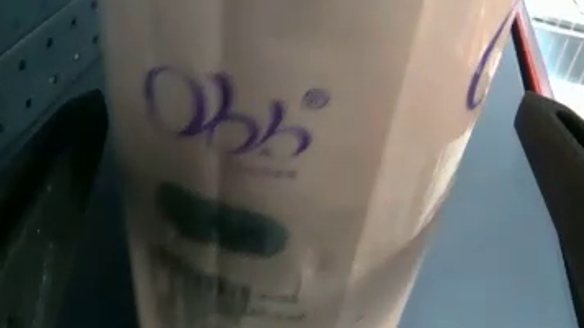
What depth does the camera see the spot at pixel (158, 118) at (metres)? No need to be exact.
0.08

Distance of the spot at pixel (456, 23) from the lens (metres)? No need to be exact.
0.07

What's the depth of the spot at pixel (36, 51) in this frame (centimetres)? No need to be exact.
28

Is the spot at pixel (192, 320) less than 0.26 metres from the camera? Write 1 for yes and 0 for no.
1

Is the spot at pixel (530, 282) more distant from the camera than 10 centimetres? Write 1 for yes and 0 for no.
1

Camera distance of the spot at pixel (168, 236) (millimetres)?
101

